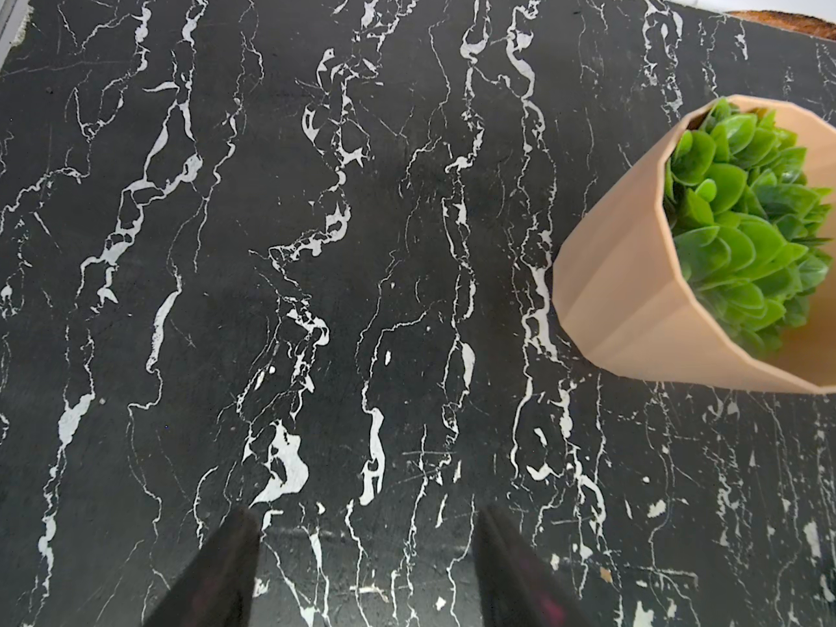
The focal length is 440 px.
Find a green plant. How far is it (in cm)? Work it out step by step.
Pixel: (745, 210)
Endpoints: (679, 138), (811, 293)
Size in pixels = √((811 − 679)² + (293 − 138)²) = 204 px
True size ≈ 9.5 cm
Distance from the camera = focal length × true size ÷ size in pixels = 440 × 9.5 ÷ 204 = 20.5 cm
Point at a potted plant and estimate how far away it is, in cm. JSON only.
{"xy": [667, 297], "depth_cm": 18.9}
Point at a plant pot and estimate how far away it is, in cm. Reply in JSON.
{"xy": [633, 316], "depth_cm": 21.7}
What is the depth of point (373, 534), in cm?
25.2
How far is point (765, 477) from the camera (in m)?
0.291
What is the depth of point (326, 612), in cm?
23.9
